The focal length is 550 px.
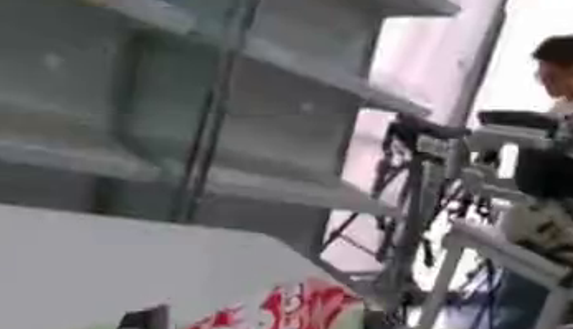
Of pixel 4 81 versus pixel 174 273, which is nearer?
pixel 174 273

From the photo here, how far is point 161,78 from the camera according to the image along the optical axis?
1438 millimetres

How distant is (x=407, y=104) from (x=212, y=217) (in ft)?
2.463

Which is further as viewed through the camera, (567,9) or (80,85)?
(567,9)

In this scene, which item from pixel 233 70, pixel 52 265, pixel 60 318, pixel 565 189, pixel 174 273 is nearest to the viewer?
pixel 565 189

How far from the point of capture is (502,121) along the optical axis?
1.374 feet

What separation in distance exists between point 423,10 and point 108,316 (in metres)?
1.742

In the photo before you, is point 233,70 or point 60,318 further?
point 233,70

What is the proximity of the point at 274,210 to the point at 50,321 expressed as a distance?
5.401ft

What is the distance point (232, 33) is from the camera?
1.193 m

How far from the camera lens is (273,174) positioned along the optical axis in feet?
5.661

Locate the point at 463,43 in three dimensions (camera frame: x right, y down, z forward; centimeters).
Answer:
(80.4, -55.3, 263.2)

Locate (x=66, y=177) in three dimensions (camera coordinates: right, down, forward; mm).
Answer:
(-626, 37, 1494)

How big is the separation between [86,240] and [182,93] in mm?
807

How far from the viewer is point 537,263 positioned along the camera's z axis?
144.3 cm

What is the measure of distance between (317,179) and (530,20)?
1.855 meters

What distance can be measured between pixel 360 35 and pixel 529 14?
144.2 cm

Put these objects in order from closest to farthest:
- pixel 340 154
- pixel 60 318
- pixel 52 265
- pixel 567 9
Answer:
pixel 60 318
pixel 52 265
pixel 340 154
pixel 567 9

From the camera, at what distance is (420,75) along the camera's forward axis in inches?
99.62

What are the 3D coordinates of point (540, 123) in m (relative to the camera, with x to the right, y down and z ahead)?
(0.177, -0.028, 0.404)

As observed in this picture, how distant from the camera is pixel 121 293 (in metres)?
0.471

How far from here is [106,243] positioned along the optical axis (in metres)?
0.571

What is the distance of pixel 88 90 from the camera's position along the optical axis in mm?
1495
